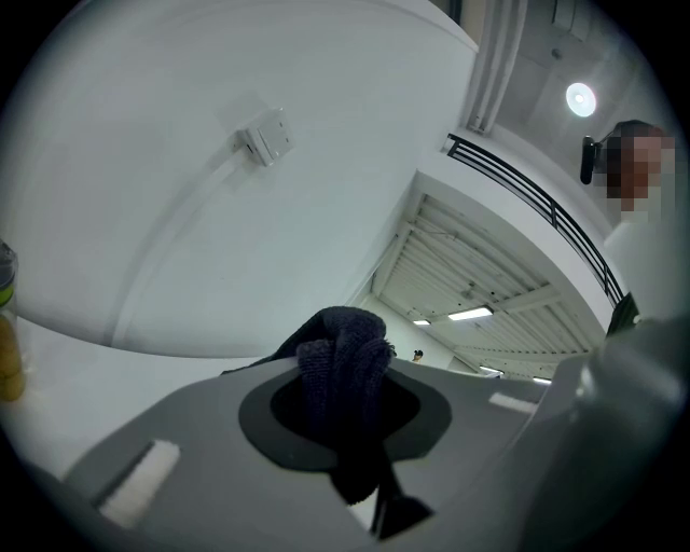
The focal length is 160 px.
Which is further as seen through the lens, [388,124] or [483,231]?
[483,231]

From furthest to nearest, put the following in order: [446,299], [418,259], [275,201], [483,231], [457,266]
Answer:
[446,299], [418,259], [457,266], [483,231], [275,201]

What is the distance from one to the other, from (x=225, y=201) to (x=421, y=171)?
148.3cm

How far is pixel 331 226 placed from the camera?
67.5 centimetres

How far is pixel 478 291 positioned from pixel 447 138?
235.8 centimetres

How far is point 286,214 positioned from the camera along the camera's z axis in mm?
433

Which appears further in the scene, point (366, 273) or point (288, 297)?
point (366, 273)

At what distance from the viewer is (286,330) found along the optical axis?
0.906 metres

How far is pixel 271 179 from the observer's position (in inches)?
12.94

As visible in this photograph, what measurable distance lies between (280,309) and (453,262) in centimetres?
245.4

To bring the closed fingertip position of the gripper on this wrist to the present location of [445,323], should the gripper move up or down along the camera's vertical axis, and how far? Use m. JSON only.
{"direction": "down", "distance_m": 1.449}

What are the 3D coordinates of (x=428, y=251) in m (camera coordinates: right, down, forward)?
(1.412, -0.337, 2.369)

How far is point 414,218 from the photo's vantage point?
184.1 cm

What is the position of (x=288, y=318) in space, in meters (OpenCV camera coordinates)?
(-0.272, 0.246, 0.838)

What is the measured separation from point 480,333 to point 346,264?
169.32 inches

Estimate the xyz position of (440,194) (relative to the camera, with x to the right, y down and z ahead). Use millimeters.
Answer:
(896, -695, 1224)

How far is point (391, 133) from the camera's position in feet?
1.939

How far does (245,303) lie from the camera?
491 millimetres

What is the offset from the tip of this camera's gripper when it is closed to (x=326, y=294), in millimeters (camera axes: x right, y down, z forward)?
(-101, 104, 1051)

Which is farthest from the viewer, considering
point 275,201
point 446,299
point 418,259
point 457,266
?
point 446,299

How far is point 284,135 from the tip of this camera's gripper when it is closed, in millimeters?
367

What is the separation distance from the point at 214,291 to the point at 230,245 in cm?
13.4

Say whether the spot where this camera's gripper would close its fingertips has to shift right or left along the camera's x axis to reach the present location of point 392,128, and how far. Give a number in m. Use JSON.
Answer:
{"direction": "right", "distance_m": 0.236}

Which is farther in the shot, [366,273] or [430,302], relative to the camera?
[430,302]

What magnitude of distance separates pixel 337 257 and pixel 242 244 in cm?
61.2

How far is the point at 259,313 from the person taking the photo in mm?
587

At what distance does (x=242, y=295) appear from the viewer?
459 mm
